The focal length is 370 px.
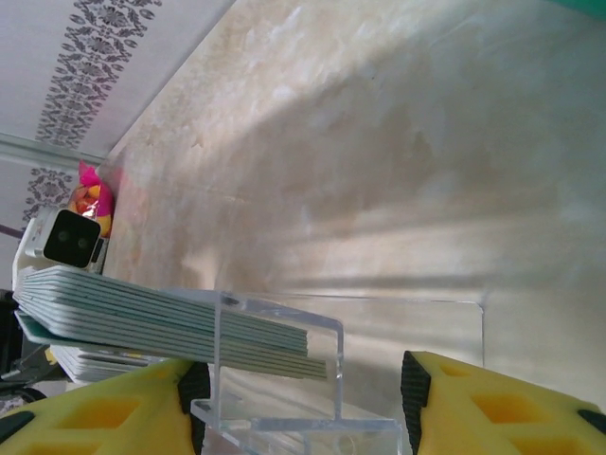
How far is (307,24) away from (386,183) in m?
0.13

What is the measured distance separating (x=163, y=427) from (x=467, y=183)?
0.400 ft

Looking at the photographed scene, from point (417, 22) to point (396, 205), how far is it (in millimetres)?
83

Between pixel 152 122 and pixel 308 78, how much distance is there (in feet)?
1.04

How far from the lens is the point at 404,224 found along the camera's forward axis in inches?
6.09

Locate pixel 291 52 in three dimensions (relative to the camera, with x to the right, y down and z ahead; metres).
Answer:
(-0.008, -0.116, 0.241)

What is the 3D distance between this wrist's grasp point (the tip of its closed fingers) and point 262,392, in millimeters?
128

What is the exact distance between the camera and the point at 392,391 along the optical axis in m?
0.15

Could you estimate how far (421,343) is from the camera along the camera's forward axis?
141 mm

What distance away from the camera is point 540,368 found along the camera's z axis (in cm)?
10.9

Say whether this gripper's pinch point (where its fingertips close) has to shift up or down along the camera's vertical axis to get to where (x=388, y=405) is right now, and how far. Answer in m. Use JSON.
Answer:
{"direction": "down", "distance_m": 0.034}

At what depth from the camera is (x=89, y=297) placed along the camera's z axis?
0.234 ft

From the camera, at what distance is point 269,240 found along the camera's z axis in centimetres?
22.9

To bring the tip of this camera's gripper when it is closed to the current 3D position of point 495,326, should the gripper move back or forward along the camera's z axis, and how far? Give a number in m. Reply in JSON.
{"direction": "forward", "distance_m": 0.028}

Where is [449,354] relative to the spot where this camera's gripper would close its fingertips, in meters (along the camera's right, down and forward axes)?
(0.051, 0.008, 0.038)

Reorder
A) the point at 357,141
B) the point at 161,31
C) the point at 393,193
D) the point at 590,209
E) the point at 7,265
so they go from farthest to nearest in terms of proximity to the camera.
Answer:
1. the point at 7,265
2. the point at 161,31
3. the point at 357,141
4. the point at 393,193
5. the point at 590,209

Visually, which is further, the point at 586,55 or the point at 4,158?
the point at 4,158

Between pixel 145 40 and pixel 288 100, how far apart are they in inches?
11.83

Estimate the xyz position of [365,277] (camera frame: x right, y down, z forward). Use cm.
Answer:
(2.8, 2.0, 16.7)

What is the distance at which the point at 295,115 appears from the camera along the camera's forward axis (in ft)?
0.74

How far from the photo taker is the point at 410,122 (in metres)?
0.16

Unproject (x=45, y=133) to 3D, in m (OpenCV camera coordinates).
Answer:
(-0.474, -0.181, 0.678)

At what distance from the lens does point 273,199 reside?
0.764 feet

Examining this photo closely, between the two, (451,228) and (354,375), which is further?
(354,375)

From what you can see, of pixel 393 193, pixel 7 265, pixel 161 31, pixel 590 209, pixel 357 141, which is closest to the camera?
pixel 590 209

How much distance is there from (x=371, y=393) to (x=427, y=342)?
0.117 feet

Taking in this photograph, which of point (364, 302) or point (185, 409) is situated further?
point (364, 302)
